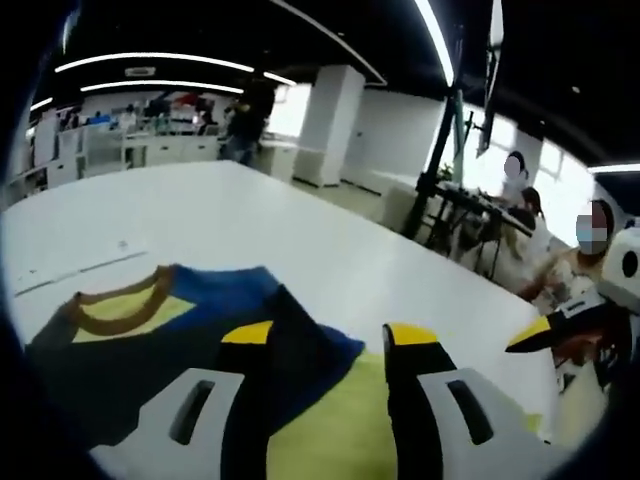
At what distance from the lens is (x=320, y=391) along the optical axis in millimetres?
121

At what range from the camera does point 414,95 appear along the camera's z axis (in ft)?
12.231

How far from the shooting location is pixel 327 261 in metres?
0.294

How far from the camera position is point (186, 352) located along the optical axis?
114mm

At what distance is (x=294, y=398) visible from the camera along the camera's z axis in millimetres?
111

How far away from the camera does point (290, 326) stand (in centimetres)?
16.8

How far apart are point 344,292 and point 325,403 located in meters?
0.137

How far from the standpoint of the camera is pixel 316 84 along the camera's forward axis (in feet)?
12.312

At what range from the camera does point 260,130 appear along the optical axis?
6.297 feet

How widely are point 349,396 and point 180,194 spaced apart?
0.479m

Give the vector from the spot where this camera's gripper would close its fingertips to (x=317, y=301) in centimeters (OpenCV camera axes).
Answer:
(-1.0, 2.0, 9.1)

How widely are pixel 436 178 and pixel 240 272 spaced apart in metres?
0.571

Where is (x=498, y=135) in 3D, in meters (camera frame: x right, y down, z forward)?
(3.288, -1.926, 2.799)

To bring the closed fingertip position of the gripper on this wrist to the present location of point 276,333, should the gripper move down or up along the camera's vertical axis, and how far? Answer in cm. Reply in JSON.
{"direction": "down", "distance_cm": 3.2}

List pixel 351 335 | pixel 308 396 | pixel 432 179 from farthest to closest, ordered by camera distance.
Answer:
pixel 432 179, pixel 351 335, pixel 308 396

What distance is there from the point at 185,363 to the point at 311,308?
132 millimetres

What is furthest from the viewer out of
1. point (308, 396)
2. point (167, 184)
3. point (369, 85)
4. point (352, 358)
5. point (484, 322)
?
point (369, 85)

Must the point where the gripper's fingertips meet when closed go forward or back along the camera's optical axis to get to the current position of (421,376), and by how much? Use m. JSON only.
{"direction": "back", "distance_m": 0.068}

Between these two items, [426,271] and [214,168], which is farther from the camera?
[214,168]

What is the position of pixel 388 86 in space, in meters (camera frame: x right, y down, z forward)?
(1.386, -3.468, 3.956)

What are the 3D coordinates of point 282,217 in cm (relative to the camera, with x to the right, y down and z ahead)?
(-8.9, -3.3, 39.6)

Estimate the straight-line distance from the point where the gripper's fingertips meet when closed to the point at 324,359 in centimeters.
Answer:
5.0

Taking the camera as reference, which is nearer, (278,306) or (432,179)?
(278,306)

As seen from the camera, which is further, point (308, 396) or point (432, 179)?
point (432, 179)

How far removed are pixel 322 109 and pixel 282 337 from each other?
4.520m

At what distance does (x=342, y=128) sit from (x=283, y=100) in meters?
2.020

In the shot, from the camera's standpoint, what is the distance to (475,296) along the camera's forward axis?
28.5cm
